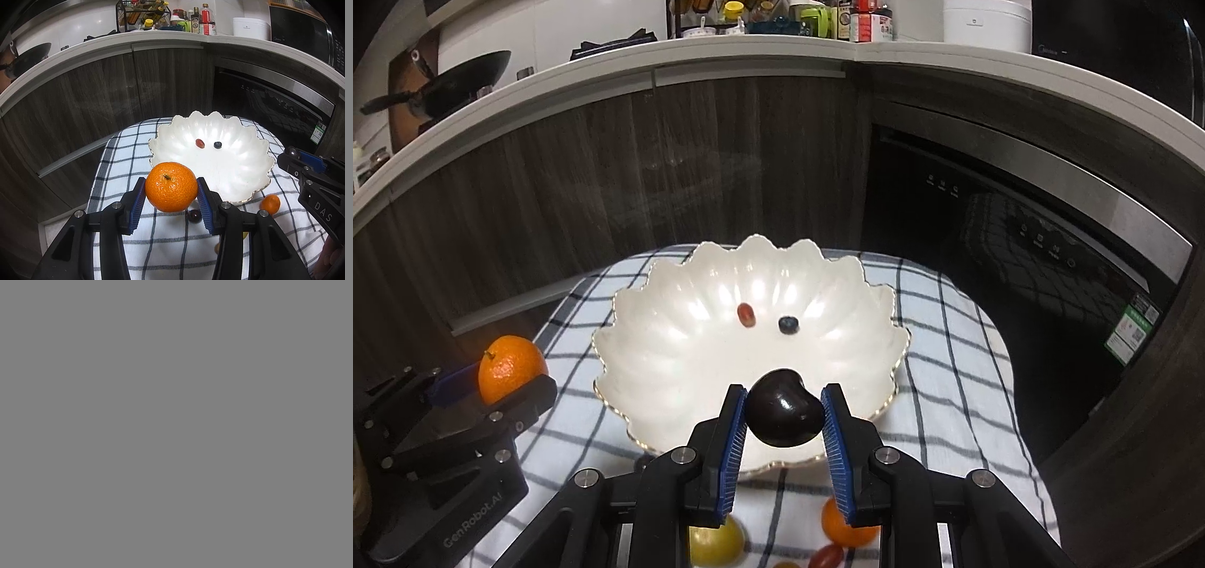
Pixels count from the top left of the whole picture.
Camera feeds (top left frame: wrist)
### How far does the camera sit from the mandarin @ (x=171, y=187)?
roughly 0.093 metres

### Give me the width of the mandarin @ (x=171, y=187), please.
roughly 0.042 metres

